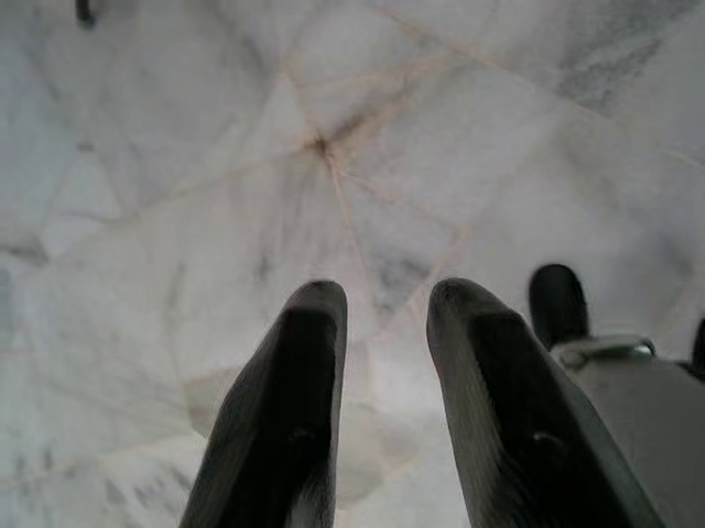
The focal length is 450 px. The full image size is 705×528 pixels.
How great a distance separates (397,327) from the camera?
2.315 feet

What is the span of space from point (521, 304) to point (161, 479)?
2.398ft

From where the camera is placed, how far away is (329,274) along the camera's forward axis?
0.732 m

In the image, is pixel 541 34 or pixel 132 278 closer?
pixel 541 34

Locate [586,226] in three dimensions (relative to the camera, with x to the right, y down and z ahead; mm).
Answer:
(323, -53, 629)

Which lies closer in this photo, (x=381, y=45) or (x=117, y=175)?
(x=381, y=45)

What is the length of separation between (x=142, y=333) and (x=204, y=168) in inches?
13.20

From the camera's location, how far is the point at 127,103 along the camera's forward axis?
2.854 feet

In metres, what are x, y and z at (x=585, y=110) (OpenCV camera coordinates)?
(0.321, -0.215, 0.627)

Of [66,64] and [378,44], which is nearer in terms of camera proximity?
[378,44]

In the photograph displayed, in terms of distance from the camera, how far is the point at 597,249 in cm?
62.6

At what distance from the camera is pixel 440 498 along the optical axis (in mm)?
691

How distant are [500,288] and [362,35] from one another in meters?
0.451

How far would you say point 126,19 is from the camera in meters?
0.873

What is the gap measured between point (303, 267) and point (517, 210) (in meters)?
0.345

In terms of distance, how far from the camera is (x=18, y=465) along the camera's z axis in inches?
36.81

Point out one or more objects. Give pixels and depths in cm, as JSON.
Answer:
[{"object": "marble floor", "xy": [165, 165], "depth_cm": 84.5}]

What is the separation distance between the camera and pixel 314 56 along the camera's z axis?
2.421 feet
